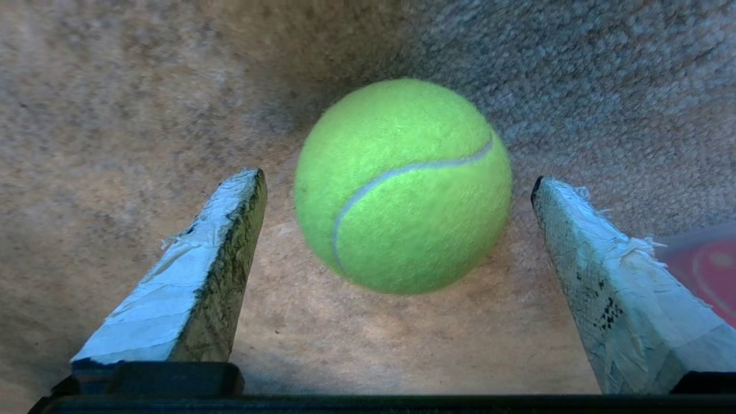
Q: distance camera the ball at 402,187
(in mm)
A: 91 mm
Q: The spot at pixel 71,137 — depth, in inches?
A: 6.4 in
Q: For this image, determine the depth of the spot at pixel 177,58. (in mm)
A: 131 mm
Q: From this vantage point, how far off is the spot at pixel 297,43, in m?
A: 0.123 m
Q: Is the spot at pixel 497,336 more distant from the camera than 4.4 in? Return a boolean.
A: true
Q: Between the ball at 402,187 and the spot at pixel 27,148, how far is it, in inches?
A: 7.3 in
